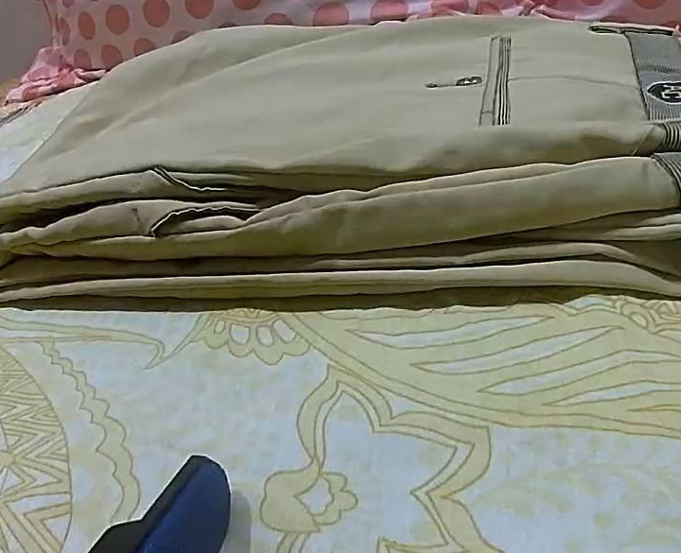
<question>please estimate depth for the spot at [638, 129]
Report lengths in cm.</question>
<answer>The camera is 15.7 centimeters from the spot at [638, 129].</answer>
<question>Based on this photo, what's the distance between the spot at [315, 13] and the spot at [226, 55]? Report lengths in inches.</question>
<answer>About 4.6 inches, straight-line.</answer>
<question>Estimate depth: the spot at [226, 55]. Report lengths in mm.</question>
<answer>About 325 millimeters.</answer>
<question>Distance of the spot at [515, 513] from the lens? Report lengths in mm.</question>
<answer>Its depth is about 102 millimeters.</answer>
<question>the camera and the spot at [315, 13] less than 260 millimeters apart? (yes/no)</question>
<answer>no</answer>
